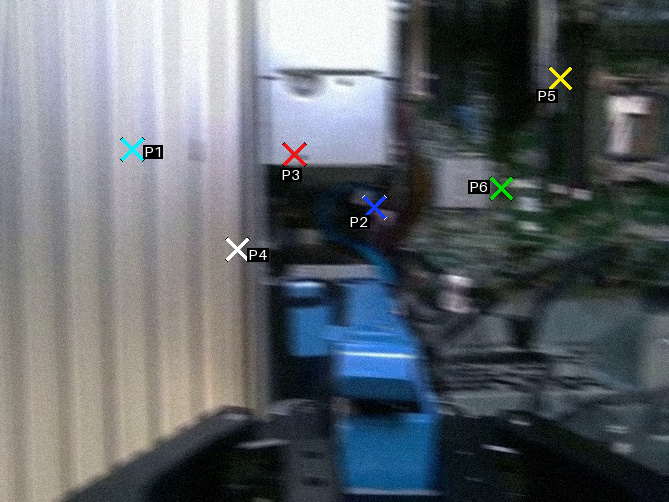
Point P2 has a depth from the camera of 10.6 inches.
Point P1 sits 14.1 inches from the camera.
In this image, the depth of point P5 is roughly 13.1 inches.
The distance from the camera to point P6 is 13.9 inches.
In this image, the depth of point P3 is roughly 8.0 inches.
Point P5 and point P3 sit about 10.2 inches from each other.
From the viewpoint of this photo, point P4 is 14.5 inches away.
